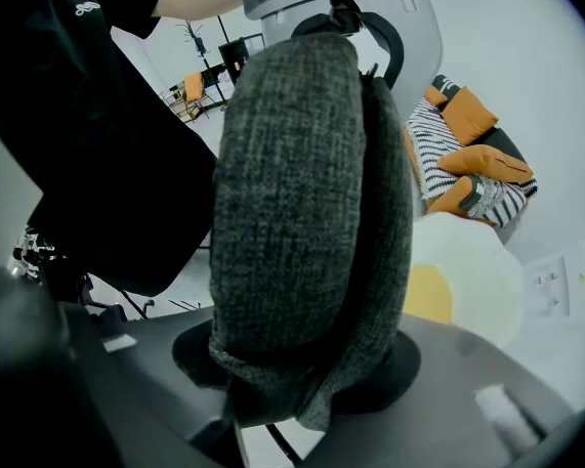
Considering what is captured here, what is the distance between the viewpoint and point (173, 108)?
211.4 centimetres

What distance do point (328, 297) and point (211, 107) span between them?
3516 mm

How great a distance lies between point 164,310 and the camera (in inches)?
41.37

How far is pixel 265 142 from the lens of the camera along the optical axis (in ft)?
0.140

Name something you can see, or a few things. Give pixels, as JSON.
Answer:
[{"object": "seat", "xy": [473, 174]}]

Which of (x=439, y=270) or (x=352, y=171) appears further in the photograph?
(x=439, y=270)

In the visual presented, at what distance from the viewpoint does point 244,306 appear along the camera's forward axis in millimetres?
51

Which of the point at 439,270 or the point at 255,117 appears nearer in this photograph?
the point at 255,117

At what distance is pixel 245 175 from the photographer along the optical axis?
0.146 ft

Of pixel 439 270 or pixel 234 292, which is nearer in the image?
pixel 234 292

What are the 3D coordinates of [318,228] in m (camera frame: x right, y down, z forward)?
(0.008, -0.002, 0.050)

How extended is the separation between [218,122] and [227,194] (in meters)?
2.846

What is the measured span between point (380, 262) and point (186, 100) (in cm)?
356.7

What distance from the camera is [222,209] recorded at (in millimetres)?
46

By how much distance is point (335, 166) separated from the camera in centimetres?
4.7

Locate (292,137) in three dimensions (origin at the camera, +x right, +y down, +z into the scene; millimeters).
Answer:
(0, -30, 43)

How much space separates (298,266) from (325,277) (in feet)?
0.036

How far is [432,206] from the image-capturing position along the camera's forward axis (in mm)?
735
